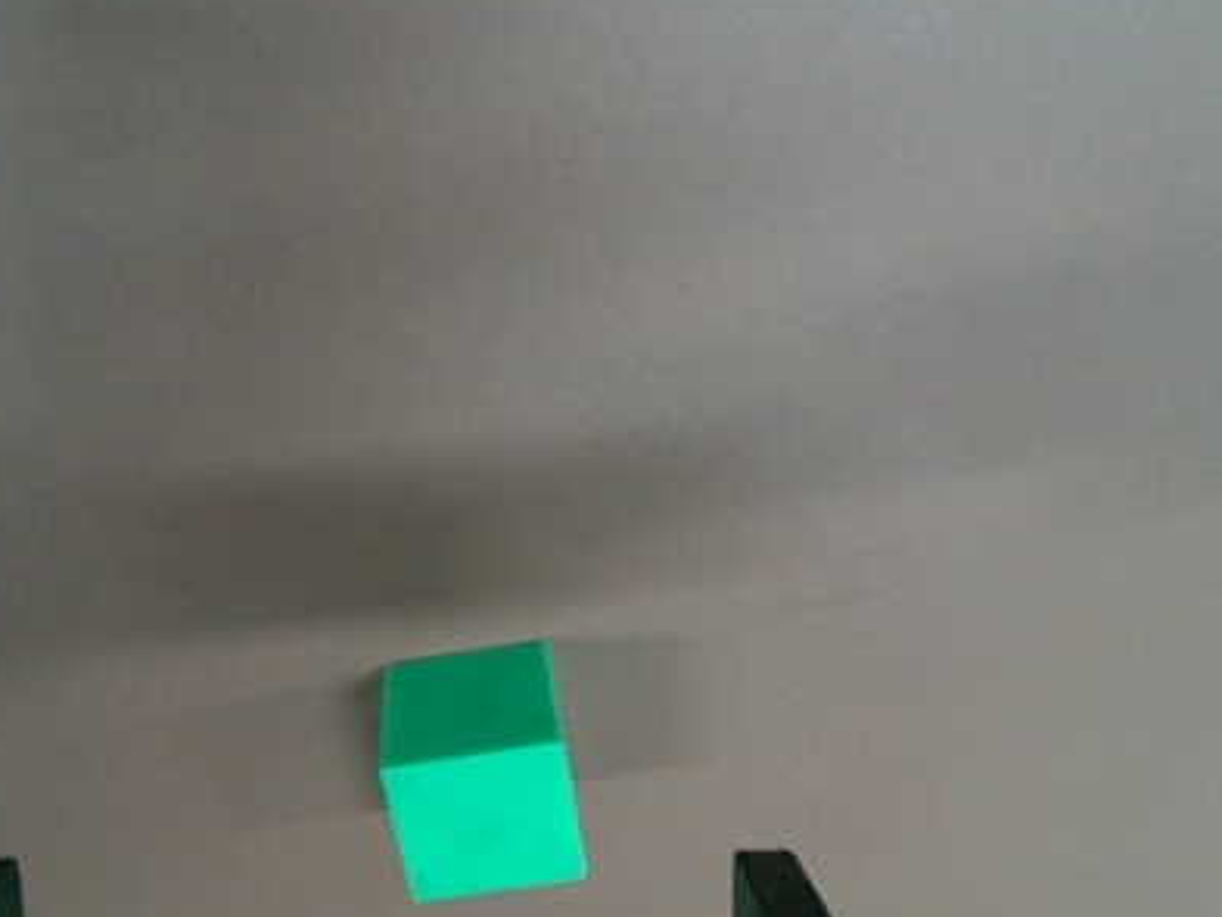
Side to side, the width of the small bright green cube is about 3.6 centimeters.
From where the picture was taken, the small bright green cube is about 23.0 centimeters away.
